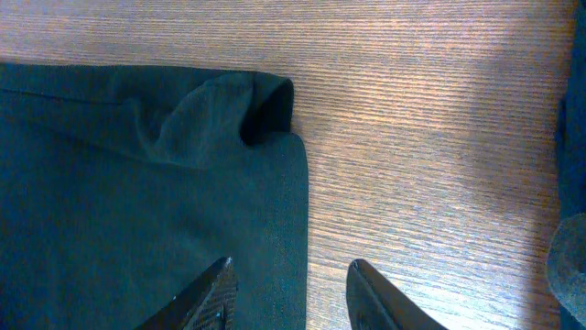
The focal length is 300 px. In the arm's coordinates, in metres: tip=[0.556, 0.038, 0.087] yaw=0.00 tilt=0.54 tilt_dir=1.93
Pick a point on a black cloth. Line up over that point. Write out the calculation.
Black cloth: pixel (153, 160)
Going straight down, the gripper lands at: (321, 231)
Gap right in the picture ≈ -0.119 m
Gap up in the picture ≈ 0.045 m
Picture right, in the arm's axes = (cos(yaw), sin(yaw)) = (cos(0.00), sin(0.00)) = (1.000, 0.000)
Picture up, in the arm's axes = (-sin(yaw), cos(yaw)) = (0.000, 1.000)
Move = gap right × picture right + gap up × picture up = -0.119 × (1.000, 0.000) + 0.045 × (0.000, 1.000) = (-0.119, 0.045) m
New position = tip + move = (0.556, 0.038) + (-0.119, 0.045) = (0.437, 0.083) m
Distance to move = √((-0.119)² + 0.045²) = 0.127 m
Already lined up (within 0.02 m)? 0.127 ≥ 0.02, so no
